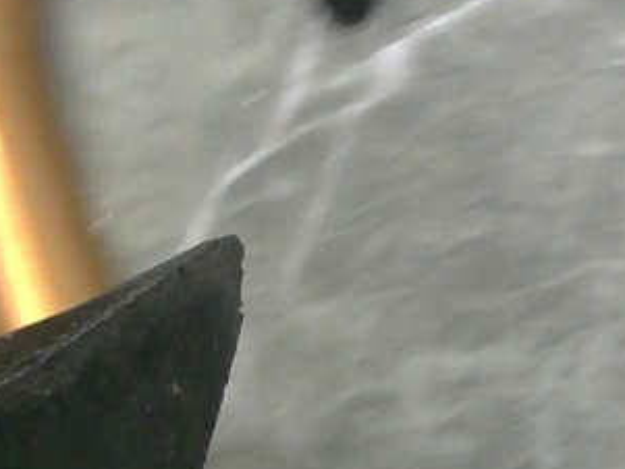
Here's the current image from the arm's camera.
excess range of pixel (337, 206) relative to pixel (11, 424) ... 19.3 centimetres
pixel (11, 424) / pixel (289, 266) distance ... 19.0 centimetres
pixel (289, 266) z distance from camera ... 28.2 centimetres
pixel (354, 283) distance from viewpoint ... 28.5 centimetres
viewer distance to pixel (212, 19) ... 28.6 centimetres
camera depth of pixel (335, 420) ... 28.0 centimetres
